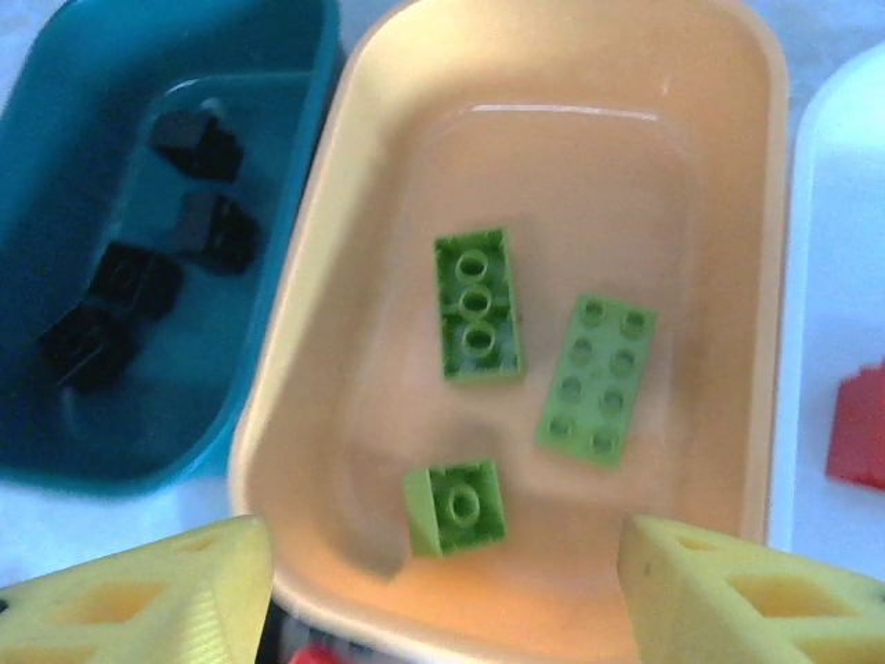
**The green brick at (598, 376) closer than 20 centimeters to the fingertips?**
yes

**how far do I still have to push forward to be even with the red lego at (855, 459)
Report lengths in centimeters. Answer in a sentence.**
Along where the gripper points, the separation between its tips and the red lego at (855, 459) is 7.7 centimeters.

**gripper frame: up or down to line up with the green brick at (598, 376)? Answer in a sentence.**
In gripper coordinates, pointing straight at the green brick at (598, 376) requires the gripper to move down.

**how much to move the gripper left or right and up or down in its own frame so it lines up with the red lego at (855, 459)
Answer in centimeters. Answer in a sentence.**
To line the gripper up with the red lego at (855, 459) in its own frame, it should move 14.0 centimeters to the right and 4.4 centimeters down.

